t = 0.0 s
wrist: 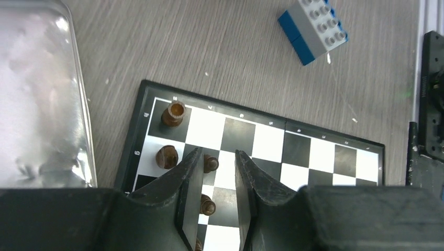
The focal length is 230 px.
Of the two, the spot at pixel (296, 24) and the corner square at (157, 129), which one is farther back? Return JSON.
{"answer": "spot at pixel (296, 24)"}

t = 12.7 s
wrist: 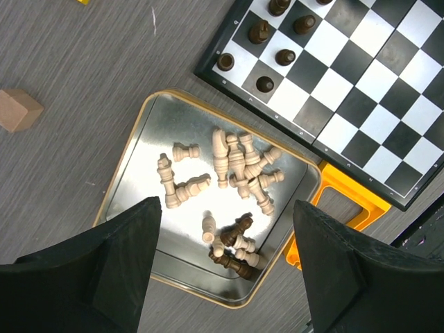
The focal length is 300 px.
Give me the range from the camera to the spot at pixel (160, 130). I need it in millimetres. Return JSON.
{"answer_mm": 321}

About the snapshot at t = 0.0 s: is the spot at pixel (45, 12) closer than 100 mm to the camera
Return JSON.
{"answer": false}

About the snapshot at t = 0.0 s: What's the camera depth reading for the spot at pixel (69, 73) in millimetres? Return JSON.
{"answer_mm": 186}

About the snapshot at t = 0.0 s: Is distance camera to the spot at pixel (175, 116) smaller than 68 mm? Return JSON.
{"answer": false}

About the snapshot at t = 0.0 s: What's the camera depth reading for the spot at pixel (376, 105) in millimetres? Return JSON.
{"answer_mm": 299}

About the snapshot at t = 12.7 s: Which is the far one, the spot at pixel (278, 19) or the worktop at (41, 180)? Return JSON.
{"answer": "worktop at (41, 180)"}

